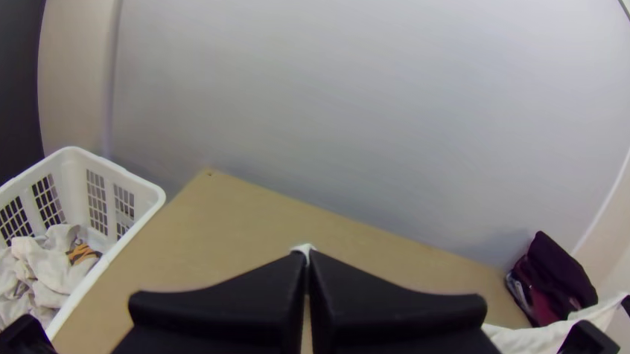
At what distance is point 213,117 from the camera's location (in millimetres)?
595

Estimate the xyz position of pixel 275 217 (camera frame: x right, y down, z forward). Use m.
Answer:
(-0.082, 0.085, 0.531)

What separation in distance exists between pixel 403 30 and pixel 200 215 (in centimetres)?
56.3

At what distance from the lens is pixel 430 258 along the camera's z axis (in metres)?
0.58

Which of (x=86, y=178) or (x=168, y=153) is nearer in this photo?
(x=86, y=178)

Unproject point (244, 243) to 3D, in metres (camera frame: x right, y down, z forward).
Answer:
(-0.126, 0.119, 0.438)

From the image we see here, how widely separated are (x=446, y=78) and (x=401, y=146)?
0.652ft

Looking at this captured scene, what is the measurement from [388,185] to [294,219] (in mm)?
252

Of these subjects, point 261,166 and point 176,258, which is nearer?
point 176,258

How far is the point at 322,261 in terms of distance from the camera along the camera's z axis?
83 millimetres

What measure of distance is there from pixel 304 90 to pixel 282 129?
0.11 meters

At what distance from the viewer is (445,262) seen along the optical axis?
58.2 cm

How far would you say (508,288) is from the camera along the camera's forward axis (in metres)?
0.54

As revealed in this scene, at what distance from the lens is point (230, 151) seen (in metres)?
0.63

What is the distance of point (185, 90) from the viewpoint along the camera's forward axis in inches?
22.23

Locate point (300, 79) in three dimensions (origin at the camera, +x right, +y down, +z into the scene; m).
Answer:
(-0.031, -0.214, 0.538)

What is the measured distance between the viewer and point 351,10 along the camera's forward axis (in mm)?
453

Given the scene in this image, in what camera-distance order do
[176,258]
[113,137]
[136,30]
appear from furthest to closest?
[113,137] → [136,30] → [176,258]

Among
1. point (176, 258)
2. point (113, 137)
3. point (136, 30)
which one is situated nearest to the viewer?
point (176, 258)

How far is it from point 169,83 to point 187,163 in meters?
0.23

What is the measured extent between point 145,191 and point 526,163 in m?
0.99

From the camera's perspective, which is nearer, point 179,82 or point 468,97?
point 468,97

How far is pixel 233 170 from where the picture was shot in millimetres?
656
